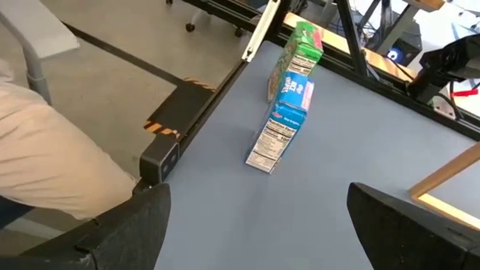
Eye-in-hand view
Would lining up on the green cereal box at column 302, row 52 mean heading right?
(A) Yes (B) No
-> A
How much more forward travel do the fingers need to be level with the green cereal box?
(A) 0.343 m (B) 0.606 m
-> A
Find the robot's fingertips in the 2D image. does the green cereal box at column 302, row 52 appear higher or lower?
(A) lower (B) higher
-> B
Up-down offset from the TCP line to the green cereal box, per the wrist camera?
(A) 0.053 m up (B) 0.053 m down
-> A
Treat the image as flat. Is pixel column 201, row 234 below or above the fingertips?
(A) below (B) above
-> A
